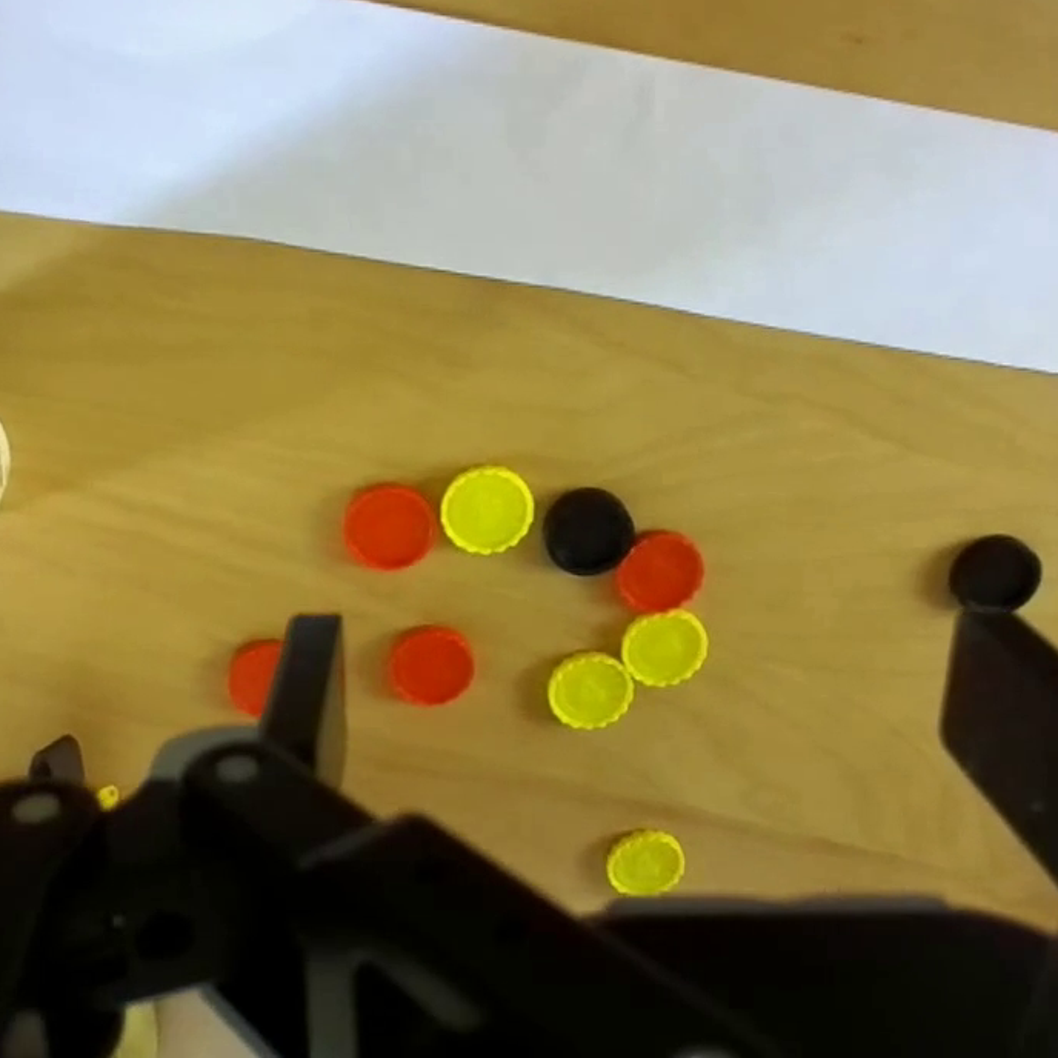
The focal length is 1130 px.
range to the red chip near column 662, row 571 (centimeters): 40.8
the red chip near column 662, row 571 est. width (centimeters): 3.2
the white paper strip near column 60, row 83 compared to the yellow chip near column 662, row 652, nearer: white paper strip
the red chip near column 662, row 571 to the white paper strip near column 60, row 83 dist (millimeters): 253
